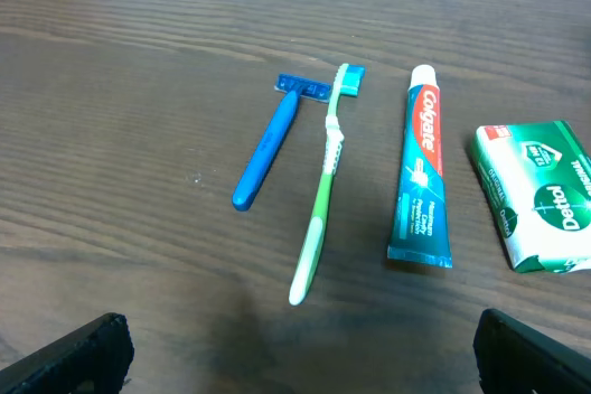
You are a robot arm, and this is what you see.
Q1. Which way, left or right, would I slide the gripper in a photo edit to move it toward the toothpaste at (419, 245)?
A1. right

Q2. Would the toothpaste be on the right or left hand side of a person looking over the camera's shoulder?
A2. right

